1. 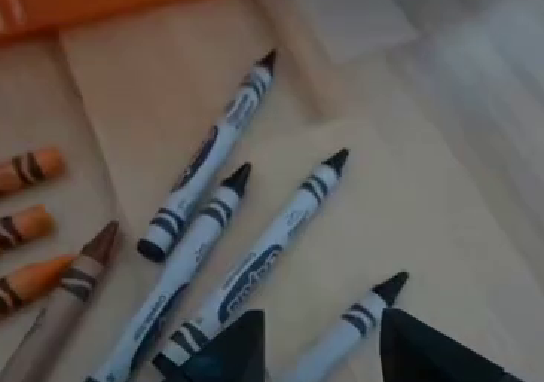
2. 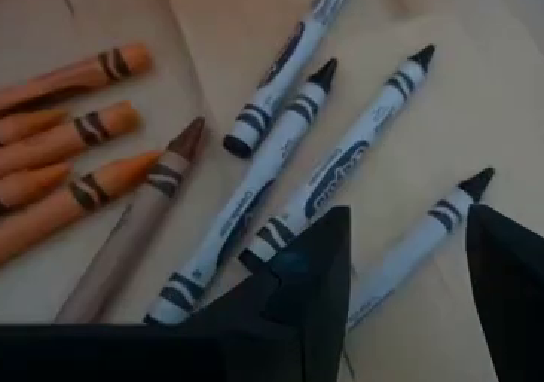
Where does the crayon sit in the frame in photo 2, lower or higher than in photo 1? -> higher
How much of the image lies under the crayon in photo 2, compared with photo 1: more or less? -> more
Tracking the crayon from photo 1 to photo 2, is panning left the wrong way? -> yes
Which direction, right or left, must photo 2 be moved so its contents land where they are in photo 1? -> left
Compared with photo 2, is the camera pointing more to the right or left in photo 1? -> right
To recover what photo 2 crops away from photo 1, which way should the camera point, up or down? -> up
